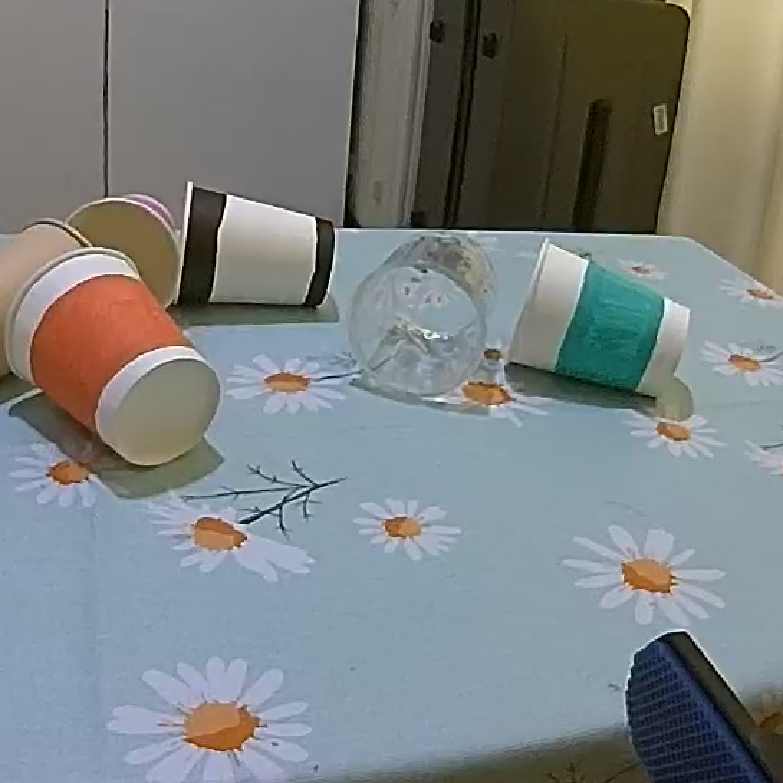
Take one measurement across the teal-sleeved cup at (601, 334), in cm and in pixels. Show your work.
Physical span ≈ 6.7 cm
Edge pixels: (585, 385), (622, 268)
Span in pixels = √((622 - 585)² + (385 - 268)²) = 123 px
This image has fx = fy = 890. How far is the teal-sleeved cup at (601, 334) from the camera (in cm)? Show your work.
Depth = focal length · physical span / span in pixels = 890 · 6.7 / 123 = 48.5 cm
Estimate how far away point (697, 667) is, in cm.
9.6
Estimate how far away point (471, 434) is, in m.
0.426
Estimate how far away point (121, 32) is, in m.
1.596
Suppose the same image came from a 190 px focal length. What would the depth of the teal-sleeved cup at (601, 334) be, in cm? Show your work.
Depth = focal length · physical span / span in pixels = 190 · 6.7 / 123 = 10.3 cm
